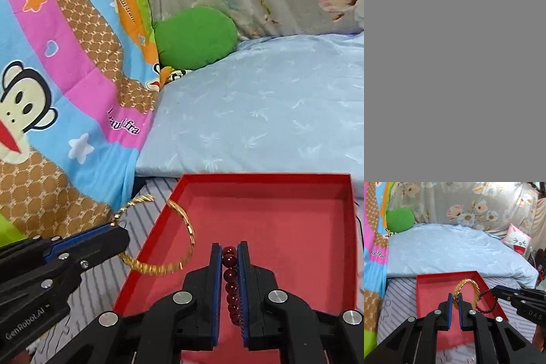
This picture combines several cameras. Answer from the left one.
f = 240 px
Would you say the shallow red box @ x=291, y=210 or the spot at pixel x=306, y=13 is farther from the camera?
The spot at pixel x=306, y=13.

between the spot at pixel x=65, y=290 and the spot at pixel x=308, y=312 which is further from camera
The spot at pixel x=65, y=290.

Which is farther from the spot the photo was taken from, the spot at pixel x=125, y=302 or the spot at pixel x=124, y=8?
The spot at pixel x=124, y=8.

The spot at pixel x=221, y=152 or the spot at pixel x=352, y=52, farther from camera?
The spot at pixel x=352, y=52.

